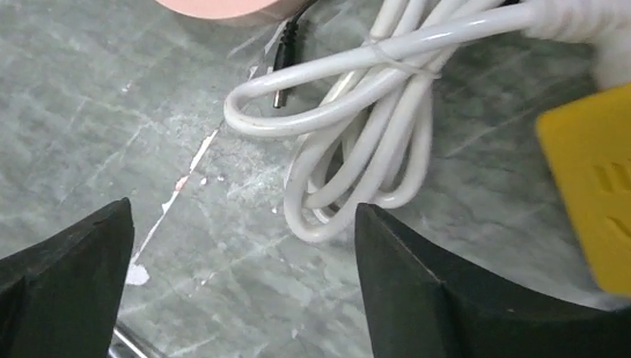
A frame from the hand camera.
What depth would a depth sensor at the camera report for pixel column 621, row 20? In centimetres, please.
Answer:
14.0
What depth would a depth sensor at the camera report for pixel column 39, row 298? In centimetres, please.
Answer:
8.7
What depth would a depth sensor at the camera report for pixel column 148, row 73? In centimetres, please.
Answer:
22.7
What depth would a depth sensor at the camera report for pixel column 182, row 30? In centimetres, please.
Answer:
21.9
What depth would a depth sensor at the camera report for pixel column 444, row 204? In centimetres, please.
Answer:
20.8
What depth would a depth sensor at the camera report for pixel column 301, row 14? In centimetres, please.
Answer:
20.1
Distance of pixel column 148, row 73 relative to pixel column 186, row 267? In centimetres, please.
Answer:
9.5
